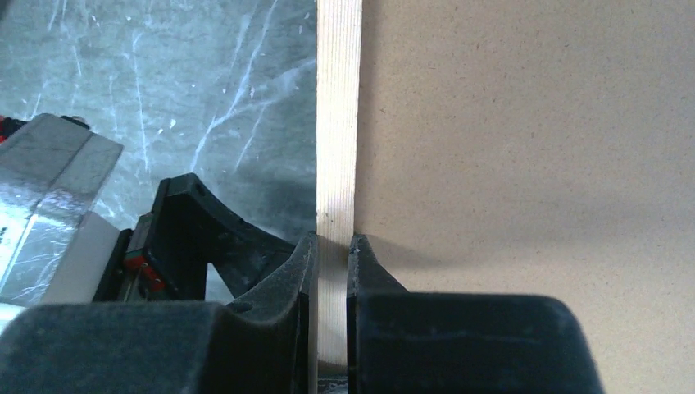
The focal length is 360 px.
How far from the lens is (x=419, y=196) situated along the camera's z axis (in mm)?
153

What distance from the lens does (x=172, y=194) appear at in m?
0.18

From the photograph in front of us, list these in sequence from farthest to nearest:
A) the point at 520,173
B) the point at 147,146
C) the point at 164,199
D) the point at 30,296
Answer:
1. the point at 147,146
2. the point at 164,199
3. the point at 520,173
4. the point at 30,296

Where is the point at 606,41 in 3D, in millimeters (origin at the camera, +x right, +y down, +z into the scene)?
(94, -57, 131)

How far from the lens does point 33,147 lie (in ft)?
0.33

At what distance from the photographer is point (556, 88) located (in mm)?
137

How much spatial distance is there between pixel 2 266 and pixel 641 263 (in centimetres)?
25.7

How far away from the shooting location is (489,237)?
0.543 ft

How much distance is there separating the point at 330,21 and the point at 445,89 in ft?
0.16

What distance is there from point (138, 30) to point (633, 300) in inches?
13.44

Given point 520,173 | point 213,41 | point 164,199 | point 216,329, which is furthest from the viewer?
point 213,41

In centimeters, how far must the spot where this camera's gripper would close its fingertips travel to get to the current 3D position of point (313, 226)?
11.9

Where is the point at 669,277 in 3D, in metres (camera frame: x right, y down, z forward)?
(0.162, 0.042, 0.181)

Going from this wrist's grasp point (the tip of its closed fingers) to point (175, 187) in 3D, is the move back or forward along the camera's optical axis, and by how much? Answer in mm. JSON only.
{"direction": "forward", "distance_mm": 34}

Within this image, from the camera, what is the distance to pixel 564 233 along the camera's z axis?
0.17 metres

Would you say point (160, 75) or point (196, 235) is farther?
point (160, 75)

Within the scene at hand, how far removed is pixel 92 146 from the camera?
11.4 cm

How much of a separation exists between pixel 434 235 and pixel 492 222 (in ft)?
0.09

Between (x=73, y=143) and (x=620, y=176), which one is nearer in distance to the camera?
(x=73, y=143)

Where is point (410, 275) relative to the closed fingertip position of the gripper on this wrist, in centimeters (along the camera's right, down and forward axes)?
(3.3, 2.0, 2.1)

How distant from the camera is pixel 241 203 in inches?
10.61

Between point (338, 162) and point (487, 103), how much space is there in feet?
0.20

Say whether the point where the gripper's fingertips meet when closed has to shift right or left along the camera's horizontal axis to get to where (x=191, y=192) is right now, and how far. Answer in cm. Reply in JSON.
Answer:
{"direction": "left", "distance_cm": 7.7}

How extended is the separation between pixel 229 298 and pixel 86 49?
0.21m

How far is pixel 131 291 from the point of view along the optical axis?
0.450 ft

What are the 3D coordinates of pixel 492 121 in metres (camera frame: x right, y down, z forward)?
(0.055, -0.029, 0.141)
